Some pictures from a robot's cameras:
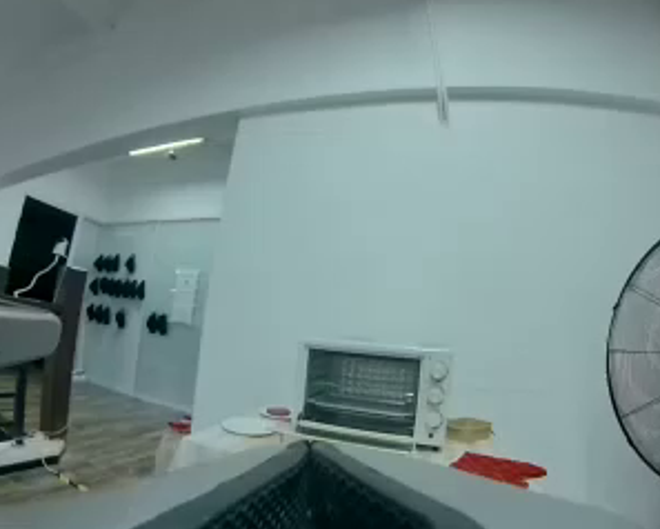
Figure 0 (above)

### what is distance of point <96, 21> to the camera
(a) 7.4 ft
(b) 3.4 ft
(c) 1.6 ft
a

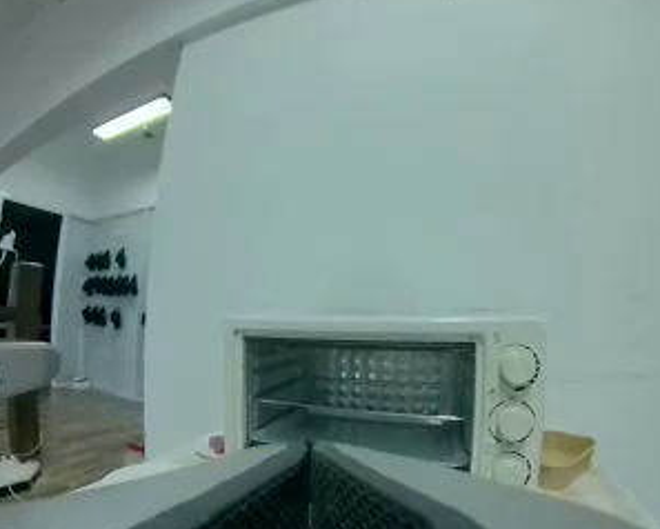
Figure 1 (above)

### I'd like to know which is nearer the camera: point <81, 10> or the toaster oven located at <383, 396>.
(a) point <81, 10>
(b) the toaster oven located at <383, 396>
b

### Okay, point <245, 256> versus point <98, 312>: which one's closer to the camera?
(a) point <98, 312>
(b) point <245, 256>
b

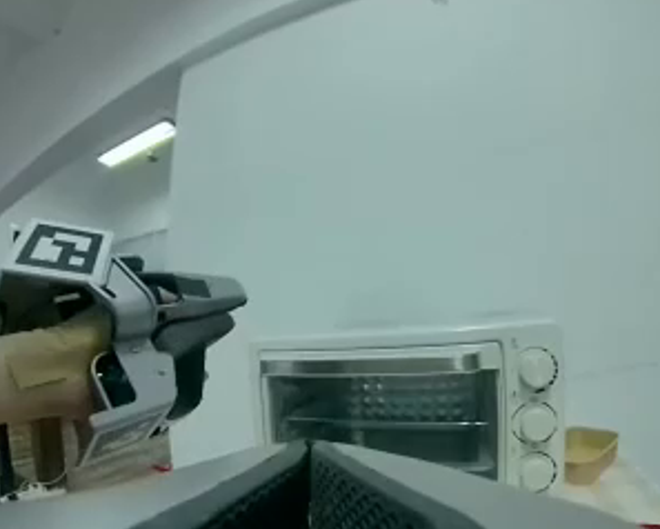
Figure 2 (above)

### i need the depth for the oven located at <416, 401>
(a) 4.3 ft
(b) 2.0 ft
b

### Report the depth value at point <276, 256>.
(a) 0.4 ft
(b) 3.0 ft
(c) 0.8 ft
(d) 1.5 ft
b

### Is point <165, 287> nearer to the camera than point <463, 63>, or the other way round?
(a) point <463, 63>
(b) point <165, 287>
b

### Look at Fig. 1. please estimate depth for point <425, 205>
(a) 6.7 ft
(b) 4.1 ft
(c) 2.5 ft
c

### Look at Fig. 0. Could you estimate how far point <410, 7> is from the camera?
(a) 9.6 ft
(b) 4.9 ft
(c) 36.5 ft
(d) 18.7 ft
b

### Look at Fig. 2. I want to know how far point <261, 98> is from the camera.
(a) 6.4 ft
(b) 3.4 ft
b

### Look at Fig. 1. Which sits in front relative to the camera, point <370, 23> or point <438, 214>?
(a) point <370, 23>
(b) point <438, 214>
b

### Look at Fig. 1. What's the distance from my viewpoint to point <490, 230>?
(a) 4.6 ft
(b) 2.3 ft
b

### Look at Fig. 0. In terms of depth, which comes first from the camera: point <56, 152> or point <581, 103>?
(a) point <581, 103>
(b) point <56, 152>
a

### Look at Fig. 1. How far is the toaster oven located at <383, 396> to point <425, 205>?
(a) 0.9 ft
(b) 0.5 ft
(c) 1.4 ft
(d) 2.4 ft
c

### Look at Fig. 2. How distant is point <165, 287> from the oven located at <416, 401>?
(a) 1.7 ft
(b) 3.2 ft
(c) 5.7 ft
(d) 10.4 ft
a

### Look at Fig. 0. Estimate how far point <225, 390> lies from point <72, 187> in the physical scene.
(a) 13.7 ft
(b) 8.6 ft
a

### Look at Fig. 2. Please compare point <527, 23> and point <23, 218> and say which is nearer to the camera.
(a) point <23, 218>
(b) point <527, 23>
b

